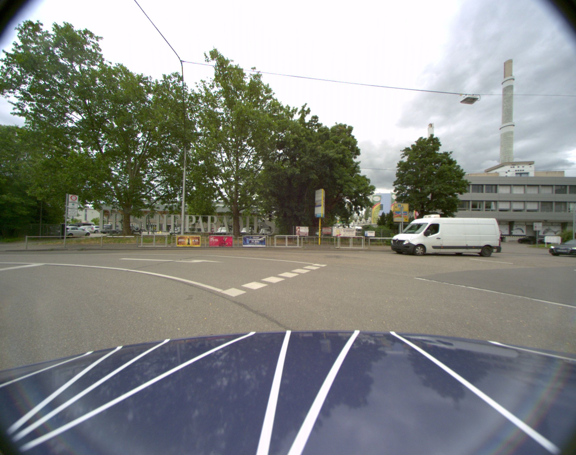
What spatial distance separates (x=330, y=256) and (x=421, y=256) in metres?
5.88

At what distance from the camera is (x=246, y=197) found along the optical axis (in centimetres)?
1736

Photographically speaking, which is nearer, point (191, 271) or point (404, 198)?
point (191, 271)

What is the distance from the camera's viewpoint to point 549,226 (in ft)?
135

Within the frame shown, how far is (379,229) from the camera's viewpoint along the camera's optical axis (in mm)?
20194

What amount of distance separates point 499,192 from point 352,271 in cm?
5022

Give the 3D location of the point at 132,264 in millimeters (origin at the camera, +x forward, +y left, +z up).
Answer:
(8497, 6595, -1478)

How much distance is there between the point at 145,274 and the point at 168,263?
213cm

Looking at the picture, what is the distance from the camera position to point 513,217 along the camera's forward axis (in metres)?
38.6

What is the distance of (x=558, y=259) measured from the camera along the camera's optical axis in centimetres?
1287

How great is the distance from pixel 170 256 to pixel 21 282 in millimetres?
5710

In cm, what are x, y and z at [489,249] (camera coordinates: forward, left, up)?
(1216, -1203, -117)

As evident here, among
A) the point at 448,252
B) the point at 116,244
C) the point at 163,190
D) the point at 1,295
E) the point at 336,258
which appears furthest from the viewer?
the point at 163,190

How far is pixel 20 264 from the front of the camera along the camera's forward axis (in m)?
8.56

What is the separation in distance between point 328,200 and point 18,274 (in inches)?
764

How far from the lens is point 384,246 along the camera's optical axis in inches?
746

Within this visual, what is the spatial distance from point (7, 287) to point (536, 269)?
61.7ft

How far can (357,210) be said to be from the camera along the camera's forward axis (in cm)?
2235

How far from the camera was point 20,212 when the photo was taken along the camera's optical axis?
21.5 meters

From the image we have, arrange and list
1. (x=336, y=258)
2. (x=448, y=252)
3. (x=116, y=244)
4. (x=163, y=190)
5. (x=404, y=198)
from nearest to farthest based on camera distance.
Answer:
1. (x=336, y=258)
2. (x=448, y=252)
3. (x=116, y=244)
4. (x=404, y=198)
5. (x=163, y=190)

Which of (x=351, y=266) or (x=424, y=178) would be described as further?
(x=424, y=178)

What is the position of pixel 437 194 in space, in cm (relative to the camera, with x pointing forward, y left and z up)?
(1897, -1391, 335)

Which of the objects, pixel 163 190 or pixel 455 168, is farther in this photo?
pixel 163 190
